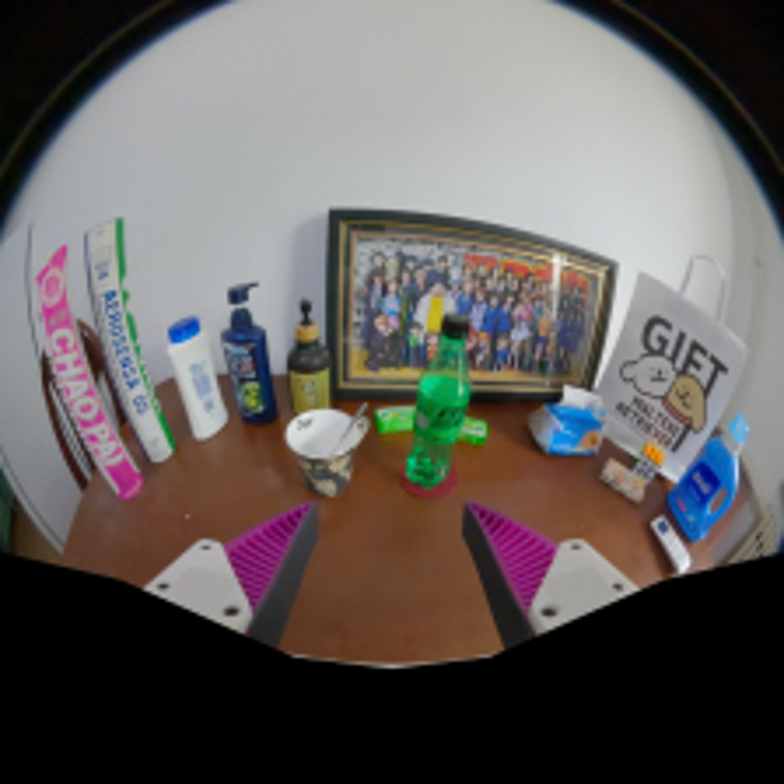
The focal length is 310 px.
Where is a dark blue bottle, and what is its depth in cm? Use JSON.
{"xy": [243, 341], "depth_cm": 42.0}
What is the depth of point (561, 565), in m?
0.082
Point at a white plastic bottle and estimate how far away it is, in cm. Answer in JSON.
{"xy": [190, 348], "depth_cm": 38.7}
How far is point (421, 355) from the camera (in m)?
0.573
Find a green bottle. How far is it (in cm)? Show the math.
Location: (446, 386)
Edges: (417, 398), (468, 406)
Apparent size = √((468 − 417)² + (406 − 398)²) = 52 px
Actual size ≈ 6.0 cm
Distance from the camera = focal length × actual size / apparent size = 310 × 6.0 / 52 = 35.8 cm
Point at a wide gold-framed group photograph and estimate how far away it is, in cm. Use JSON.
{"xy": [537, 309], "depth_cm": 55.7}
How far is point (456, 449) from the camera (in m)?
0.504
